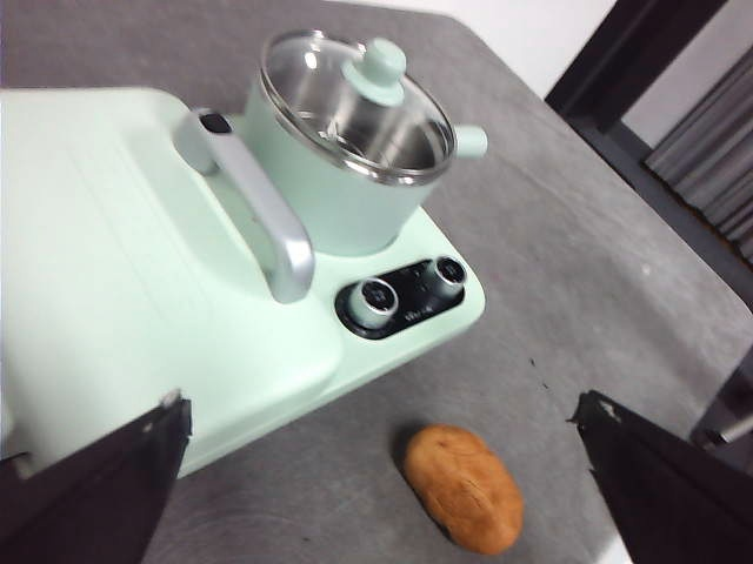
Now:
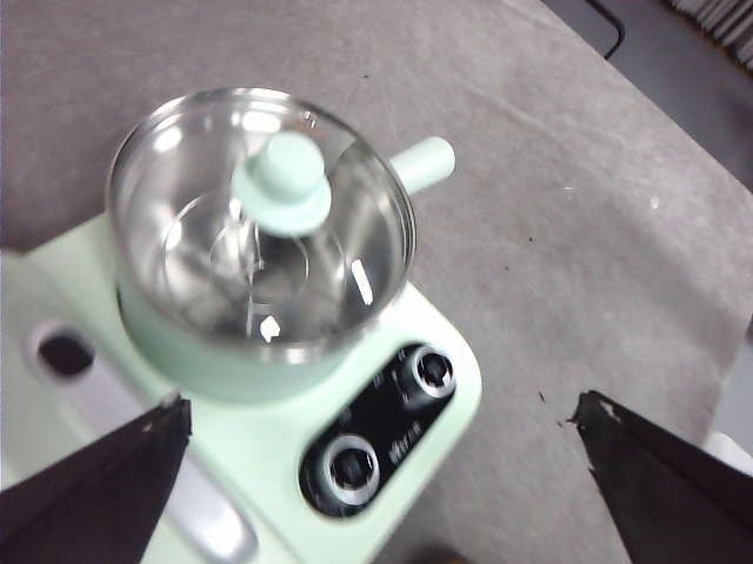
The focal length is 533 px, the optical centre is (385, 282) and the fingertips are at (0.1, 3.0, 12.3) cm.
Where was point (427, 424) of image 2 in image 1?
[437, 310]
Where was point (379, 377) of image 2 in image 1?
[405, 270]
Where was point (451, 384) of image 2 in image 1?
[461, 285]
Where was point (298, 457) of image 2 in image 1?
[335, 290]
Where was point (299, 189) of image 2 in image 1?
[387, 72]
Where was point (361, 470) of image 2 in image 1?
[385, 301]
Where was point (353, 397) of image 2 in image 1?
[384, 273]
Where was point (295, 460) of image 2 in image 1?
[333, 291]
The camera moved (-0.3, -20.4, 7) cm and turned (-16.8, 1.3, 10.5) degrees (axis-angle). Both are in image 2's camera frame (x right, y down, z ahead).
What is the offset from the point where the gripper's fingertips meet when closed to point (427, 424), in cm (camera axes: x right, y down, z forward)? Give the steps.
Match in image 1: (437, 310)
Lens distortion: small
Corrected for the turn = (437, 310) rotated by (16.8, -1.3, -10.5) degrees = (416, 143)
Disparity in y = 143 - 424 = -281 px
Pixels from centre = 143 - 282 = -139 px
Depth = (focal length × move down - pixels from centre × move ahead) / disparity = (533 × (-20.4) - (-139) × 7) / (-281) = (-10873.2 - (-973)) / (-281) = -9900.2 / (-281) = 35.2 cm
Right of the camera = (x - centre x) × depth / focal length = (427 - 385) × 35.2 / 533 = 2.8 cm
Down from the camera = (y - centre y) × depth / focal length = (424 - 282) × 35.2 / 533 = 9.4 cm
Offset = (right, down, depth) - fingertips = (2.8, 9.4, 35.2) - (0.1, 3.0, 12.3) = (2.7, 6.4, 22.9) cm
Between the fingers? no
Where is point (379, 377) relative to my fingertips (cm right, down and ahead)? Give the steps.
Match in image 1: (405, 270)
Lens distortion: small
Corrected for the turn = (405, 270) rotated by (16.8, -1.3, -10.5) degrees = (376, 106)
Disparity in y = 106 - 377 = -271 px
Pixels from centre = 106 - 282 = -176 px
Depth = (focal length × move down - pixels from centre × move ahead) / disparity = (533 × (-20.4) - (-176) × 7) / (-271) = (-10873.2 - (-1232)) / (-271) = -9641.2 / (-271) = 35.6 cm
Right of the camera = (x - centre x) × depth / focal length = (379 - 385) × 35.6 / 533 = -0.4 cm
Down from the camera = (y - centre y) × depth / focal length = (377 - 282) × 35.6 / 533 = 6.3 cm
Offset = (right, down, depth) - fingertips = (-0.4, 6.3, 35.6) - (0.1, 3.0, 12.3) = (-0.5, 3.3, 23.3) cm
Between the fingers? no
